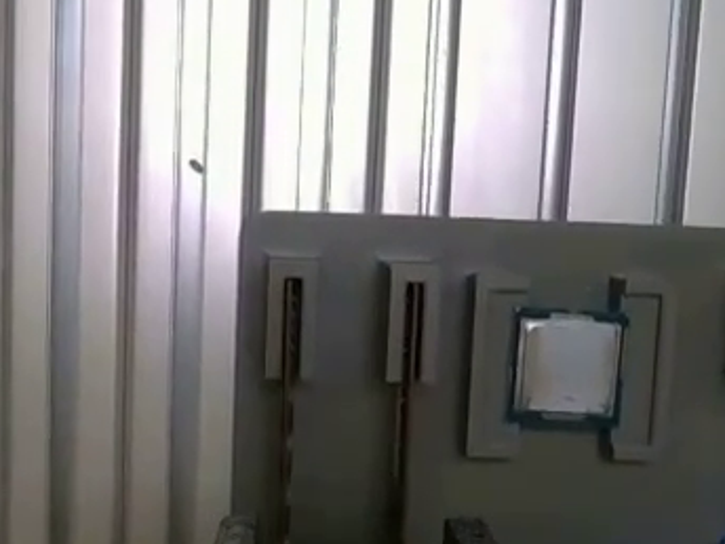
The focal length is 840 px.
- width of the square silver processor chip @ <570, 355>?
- Just about 3.3 centimeters.
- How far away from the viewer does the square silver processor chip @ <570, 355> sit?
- About 25.9 centimeters from the camera.
